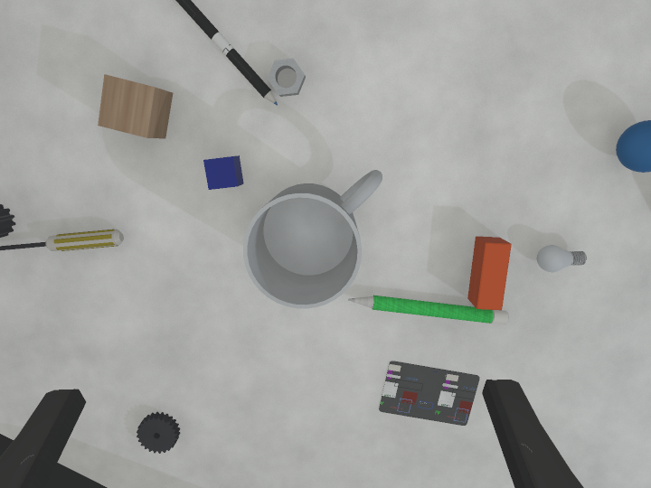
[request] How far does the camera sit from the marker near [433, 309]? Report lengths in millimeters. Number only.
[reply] 383
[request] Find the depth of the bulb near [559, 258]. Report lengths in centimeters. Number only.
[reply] 36.0
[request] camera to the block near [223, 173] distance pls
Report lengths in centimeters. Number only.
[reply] 34.9
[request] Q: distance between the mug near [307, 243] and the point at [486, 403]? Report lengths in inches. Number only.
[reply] 11.0
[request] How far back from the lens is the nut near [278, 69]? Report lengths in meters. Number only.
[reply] 0.341
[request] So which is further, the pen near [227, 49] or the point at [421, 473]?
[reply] point at [421, 473]
